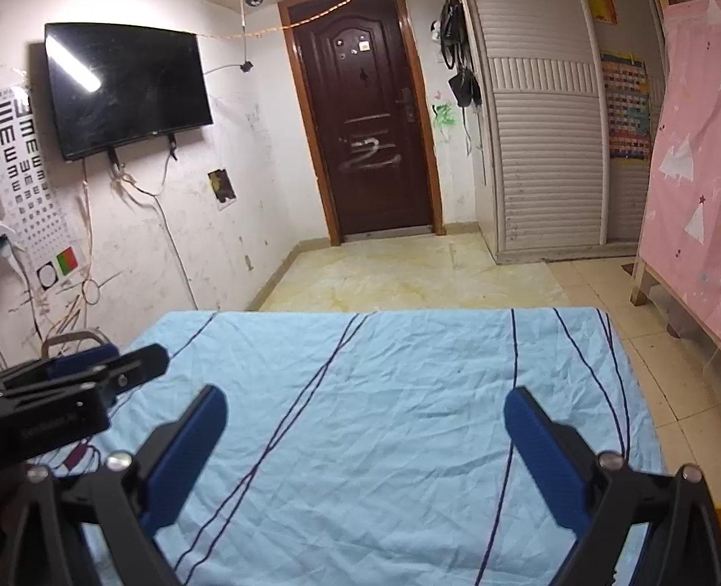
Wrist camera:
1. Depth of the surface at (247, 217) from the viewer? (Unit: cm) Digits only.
201.5
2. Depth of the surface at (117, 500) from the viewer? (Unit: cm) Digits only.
4.9
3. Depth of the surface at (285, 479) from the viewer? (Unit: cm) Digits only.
20.4
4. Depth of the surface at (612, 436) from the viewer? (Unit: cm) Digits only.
16.9
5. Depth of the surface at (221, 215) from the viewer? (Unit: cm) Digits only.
174.3
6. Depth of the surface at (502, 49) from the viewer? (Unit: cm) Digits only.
133.6
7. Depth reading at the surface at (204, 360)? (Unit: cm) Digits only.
34.5
